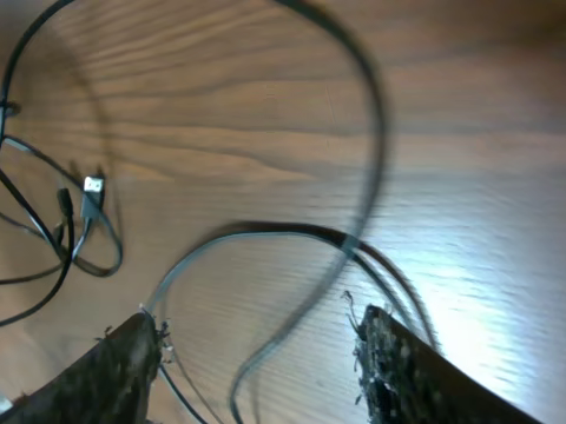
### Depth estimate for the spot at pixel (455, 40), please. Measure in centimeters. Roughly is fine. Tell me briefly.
I'd estimate 15 cm.

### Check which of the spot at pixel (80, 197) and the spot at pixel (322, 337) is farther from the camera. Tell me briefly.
Looks like the spot at pixel (80, 197).

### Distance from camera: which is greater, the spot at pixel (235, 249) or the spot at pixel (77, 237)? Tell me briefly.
That would be the spot at pixel (77, 237).

